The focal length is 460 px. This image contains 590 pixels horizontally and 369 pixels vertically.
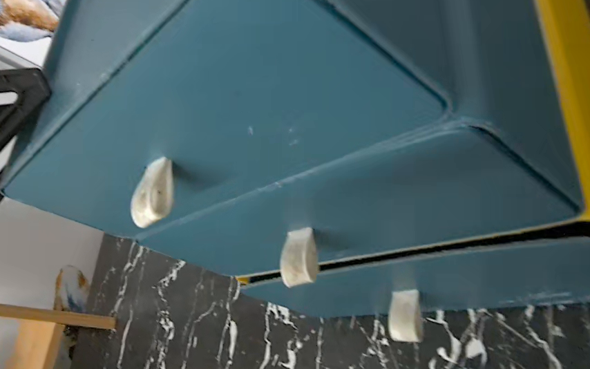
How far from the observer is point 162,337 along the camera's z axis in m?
0.472

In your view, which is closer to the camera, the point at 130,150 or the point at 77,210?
the point at 130,150

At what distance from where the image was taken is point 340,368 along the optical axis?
320mm

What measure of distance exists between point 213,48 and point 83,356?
588 millimetres

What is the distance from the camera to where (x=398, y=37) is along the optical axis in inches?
4.66

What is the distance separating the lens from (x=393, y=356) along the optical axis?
29.8cm

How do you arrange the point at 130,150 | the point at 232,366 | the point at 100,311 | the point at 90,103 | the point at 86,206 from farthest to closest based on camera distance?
the point at 100,311
the point at 232,366
the point at 86,206
the point at 130,150
the point at 90,103

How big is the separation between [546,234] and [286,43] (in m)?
0.126

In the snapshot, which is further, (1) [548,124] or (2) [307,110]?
(1) [548,124]

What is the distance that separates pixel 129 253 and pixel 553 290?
487mm

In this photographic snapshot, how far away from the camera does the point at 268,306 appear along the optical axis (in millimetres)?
383

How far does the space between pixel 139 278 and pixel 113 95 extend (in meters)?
0.455

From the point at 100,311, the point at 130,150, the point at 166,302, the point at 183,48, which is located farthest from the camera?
the point at 100,311

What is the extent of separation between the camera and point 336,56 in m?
0.116

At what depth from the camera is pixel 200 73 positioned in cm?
12.3

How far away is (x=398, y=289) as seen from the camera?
25.8cm

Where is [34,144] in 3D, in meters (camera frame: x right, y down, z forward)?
(-0.099, -0.014, 0.159)

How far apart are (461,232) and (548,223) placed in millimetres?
27

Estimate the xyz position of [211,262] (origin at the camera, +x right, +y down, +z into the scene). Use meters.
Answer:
(-0.050, 0.041, 0.263)

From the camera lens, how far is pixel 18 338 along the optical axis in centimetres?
58.0

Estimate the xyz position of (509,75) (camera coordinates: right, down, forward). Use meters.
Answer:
(0.063, -0.032, 0.158)

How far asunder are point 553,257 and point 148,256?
451 mm

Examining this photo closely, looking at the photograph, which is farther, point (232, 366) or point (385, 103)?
point (232, 366)
